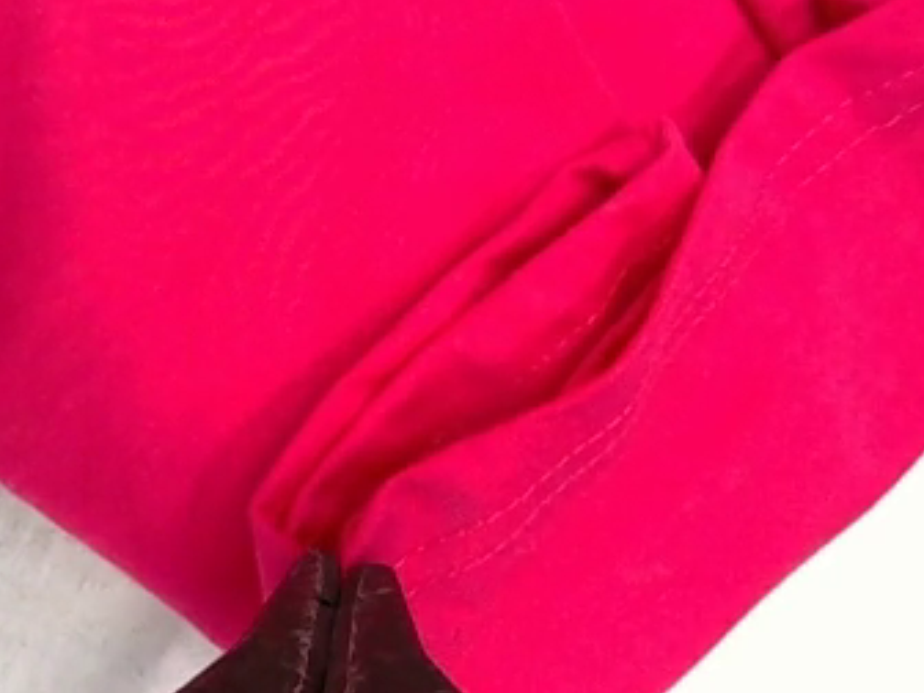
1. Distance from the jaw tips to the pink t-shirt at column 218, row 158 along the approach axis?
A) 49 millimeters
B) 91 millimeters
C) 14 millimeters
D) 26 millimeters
A
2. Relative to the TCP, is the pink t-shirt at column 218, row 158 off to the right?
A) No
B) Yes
A
